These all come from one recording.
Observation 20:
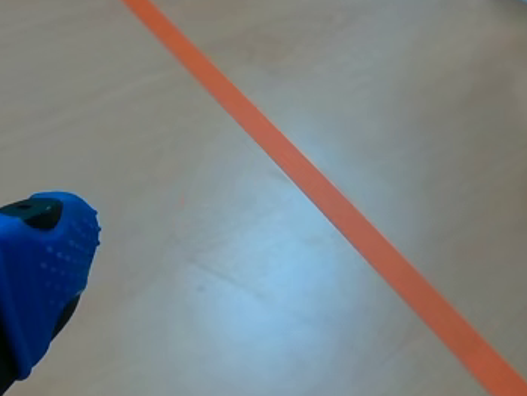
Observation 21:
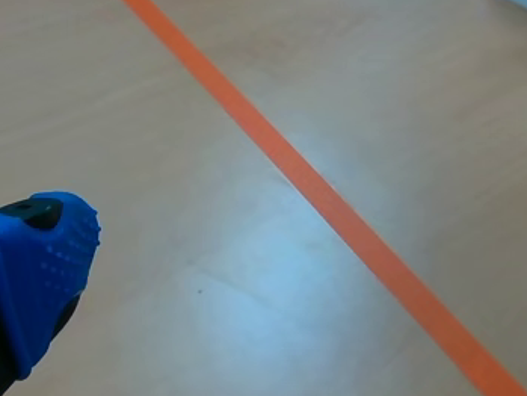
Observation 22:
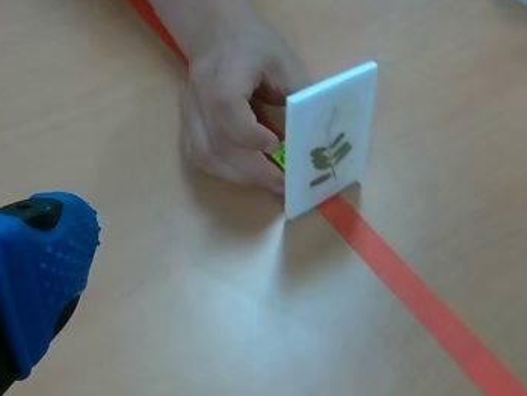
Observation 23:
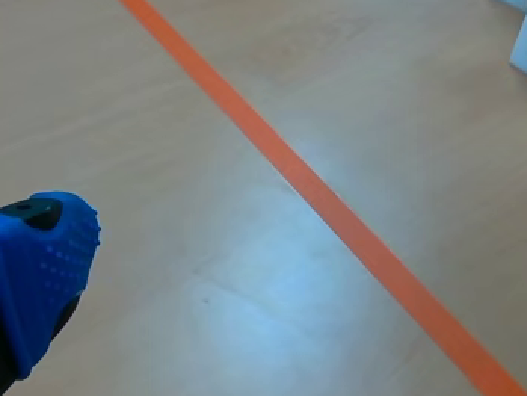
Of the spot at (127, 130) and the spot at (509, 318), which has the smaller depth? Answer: spot at (509, 318)
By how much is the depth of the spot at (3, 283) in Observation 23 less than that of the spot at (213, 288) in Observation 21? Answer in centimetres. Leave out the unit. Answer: 25.6
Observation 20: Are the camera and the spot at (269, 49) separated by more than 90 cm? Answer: Nope.
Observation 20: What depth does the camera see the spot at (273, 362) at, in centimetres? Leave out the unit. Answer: 31.8
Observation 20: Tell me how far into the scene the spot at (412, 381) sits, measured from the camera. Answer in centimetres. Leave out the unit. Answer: 31.1
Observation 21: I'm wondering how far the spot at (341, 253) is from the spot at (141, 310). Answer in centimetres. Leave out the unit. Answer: 12.3
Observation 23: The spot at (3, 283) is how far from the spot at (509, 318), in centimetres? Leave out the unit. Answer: 31.2
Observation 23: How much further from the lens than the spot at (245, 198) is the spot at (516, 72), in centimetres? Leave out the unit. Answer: 8.5
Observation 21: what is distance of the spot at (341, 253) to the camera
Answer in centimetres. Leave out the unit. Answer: 36.2
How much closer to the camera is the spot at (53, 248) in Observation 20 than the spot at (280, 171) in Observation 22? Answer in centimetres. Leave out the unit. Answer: 27.9
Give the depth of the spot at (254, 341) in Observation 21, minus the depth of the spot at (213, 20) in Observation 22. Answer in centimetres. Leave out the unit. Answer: -7.1
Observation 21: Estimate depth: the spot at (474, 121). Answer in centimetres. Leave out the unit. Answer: 43.6
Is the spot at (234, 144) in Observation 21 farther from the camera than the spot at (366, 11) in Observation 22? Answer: Nope.
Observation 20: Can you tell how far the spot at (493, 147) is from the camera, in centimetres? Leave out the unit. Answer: 41.5
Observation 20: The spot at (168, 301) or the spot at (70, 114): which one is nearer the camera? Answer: spot at (168, 301)
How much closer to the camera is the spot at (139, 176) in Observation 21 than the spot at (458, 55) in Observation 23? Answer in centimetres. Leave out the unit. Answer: 9.3
